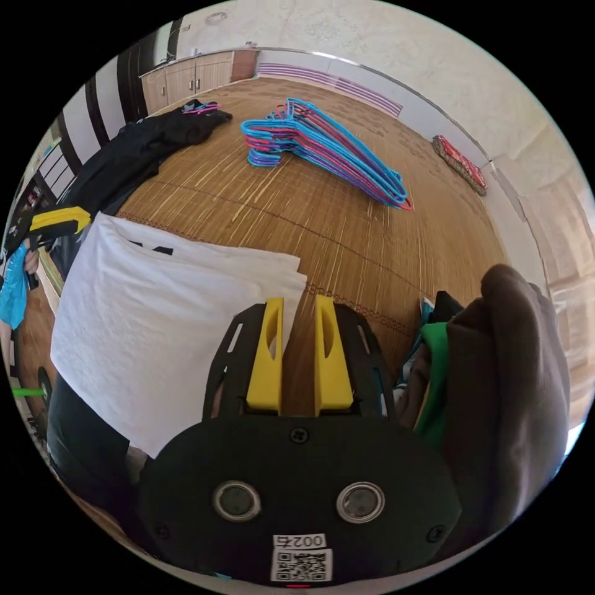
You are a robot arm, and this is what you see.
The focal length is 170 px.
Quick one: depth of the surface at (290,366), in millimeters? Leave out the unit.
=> 198
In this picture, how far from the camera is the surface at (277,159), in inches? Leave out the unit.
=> 10.3
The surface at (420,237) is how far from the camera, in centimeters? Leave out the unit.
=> 33.2
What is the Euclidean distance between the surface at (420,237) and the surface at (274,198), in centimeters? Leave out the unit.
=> 33.3
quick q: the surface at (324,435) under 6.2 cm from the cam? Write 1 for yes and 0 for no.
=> 1
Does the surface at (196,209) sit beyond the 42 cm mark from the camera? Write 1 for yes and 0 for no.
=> 0
